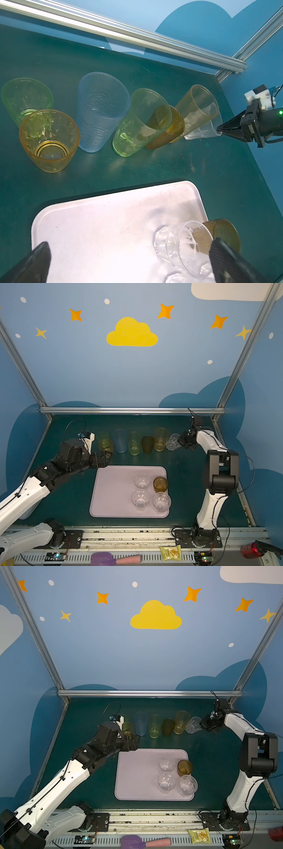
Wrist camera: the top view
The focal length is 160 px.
Input: End effector frame, image vertical: up or down toward the tall yellow tumbler at x=195, y=105?
Output: up
Input: End effector frame, image vertical: up or down toward the tall green tumbler at x=139, y=123?
Output: up
Input: left or right for the tall yellow tumbler at x=195, y=105
Output: right
Input: In the direction the gripper is pointing, how far off is the tall green tumbler at x=139, y=123 in cm? Digits only.
Output: 19.1
Input: Sideways adjustment for the tall green tumbler at x=139, y=123 in cm? Digits only. Positive means left.
Output: -2.0
Input: If the hand keeps moving straight where it points, how far until the fingertips are level with the short amber tumbler at x=49, y=139 in cm? Digits only.
Output: 22.9
Input: The gripper must shift which way to line up with the short amber tumbler at x=49, y=139, left or right?
Output: left
